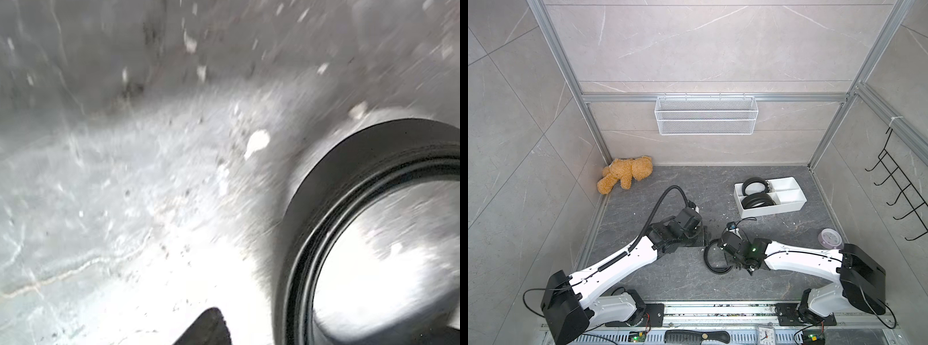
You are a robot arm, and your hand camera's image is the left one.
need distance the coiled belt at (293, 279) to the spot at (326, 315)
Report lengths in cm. 6.3
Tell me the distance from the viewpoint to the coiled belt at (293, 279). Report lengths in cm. 17.6
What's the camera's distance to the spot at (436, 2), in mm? 201
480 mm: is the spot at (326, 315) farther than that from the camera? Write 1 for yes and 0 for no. 0
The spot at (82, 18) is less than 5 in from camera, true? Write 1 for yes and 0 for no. 0
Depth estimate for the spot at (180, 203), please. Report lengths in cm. 21.6
